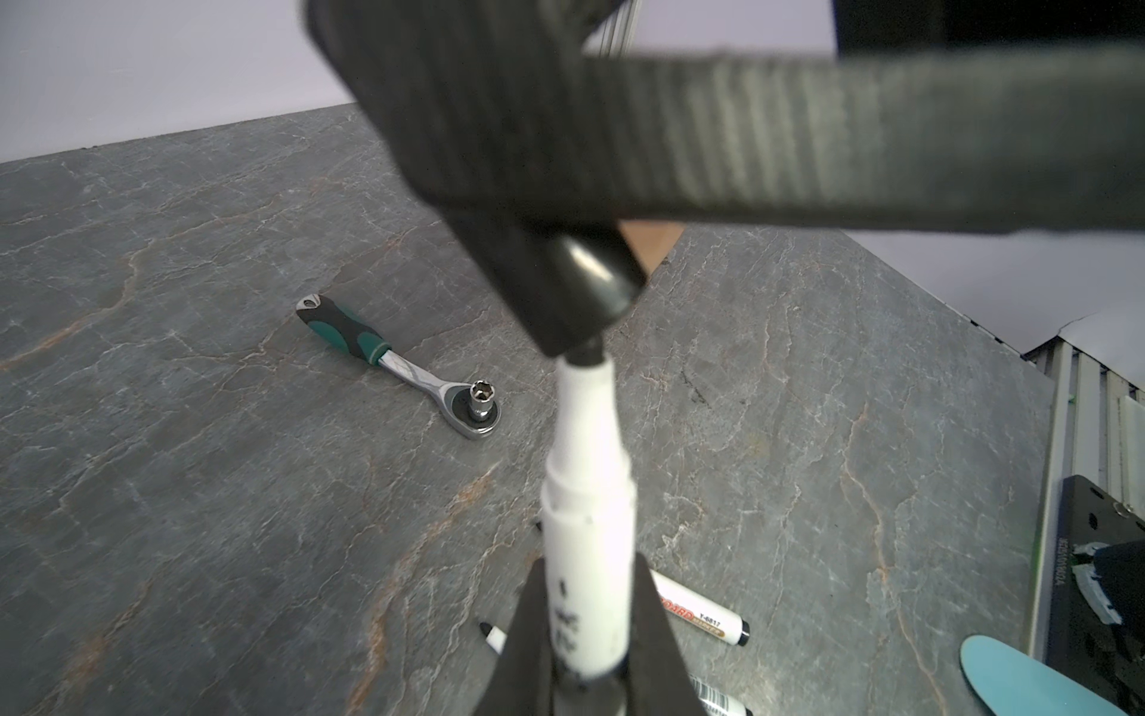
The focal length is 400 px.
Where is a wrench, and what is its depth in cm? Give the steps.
Pixel: (467, 401)
Endpoints: (309, 294), (497, 423)
Span in pixels = sqrt((497 - 309)^2 + (423 - 294)^2) = 228 px
Actual span: about 15.3 cm
Depth = focal length * actual span / span in pixels = 400 * 15.3 / 228 = 26.8 cm
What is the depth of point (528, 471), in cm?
25.3
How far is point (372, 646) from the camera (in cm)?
19.1
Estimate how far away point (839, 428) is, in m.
0.326
